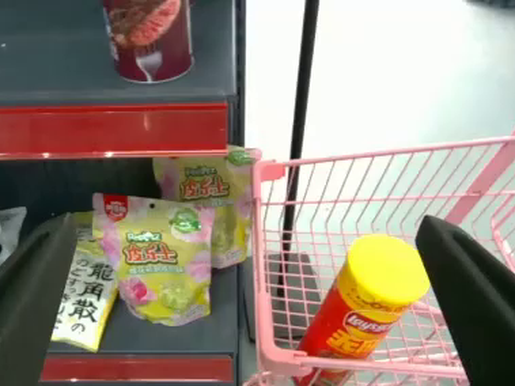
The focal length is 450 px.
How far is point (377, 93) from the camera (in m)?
2.134
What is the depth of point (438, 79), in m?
2.209
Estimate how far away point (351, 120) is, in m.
2.004
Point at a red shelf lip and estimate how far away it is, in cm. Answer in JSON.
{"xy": [144, 129], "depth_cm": 35.2}
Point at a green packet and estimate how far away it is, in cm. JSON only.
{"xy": [207, 181], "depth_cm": 69.1}
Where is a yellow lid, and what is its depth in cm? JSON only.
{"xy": [385, 265], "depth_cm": 37.3}
